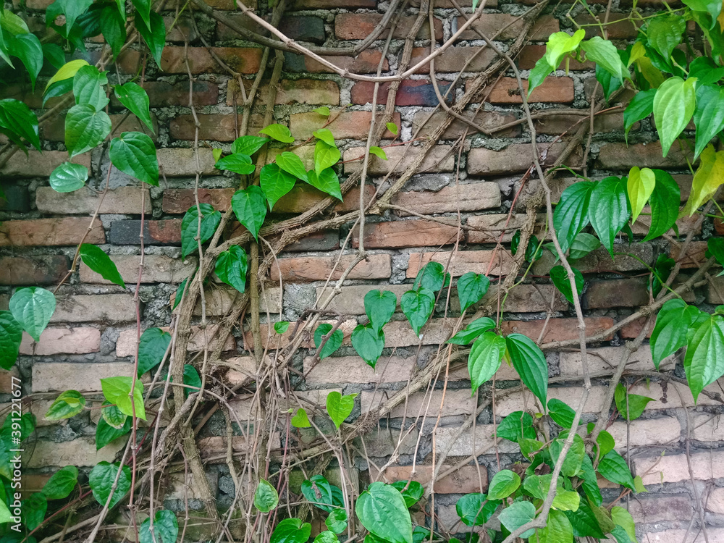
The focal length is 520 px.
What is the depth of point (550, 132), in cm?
93.8
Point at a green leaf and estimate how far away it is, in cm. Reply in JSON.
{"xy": [673, 108], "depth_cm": 71.0}
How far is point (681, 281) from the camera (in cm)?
94.3
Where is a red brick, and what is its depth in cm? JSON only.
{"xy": [326, 265], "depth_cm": 91.9}
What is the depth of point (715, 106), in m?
0.721
